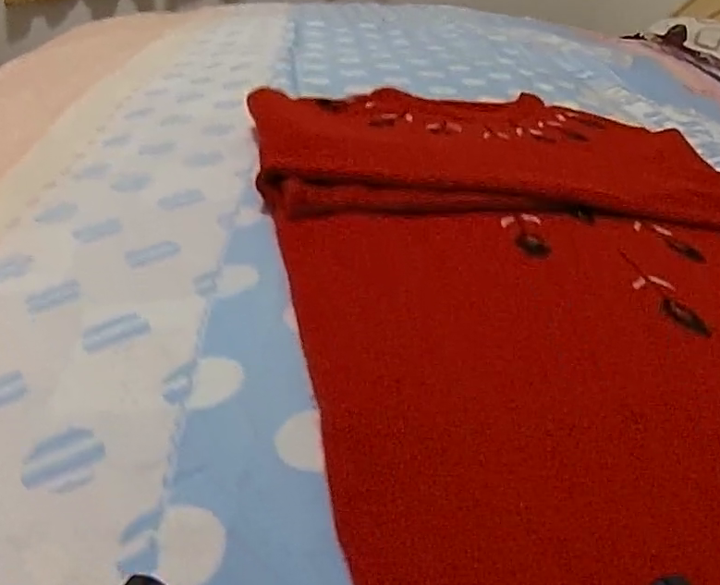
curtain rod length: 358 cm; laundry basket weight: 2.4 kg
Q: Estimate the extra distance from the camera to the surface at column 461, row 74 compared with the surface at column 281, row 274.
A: about 38.7 cm
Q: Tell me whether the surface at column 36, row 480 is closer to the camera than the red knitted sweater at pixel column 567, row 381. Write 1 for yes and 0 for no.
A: 1
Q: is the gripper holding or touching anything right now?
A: it doesn't look like it's holding anything
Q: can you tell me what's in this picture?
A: a red knitted sweater with a small dark and white pattern is lying partly folded on a bed with a blue, white and pink spotted cover.
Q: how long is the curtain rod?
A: 358 cm
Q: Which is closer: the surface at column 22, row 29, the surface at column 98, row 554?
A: the surface at column 98, row 554
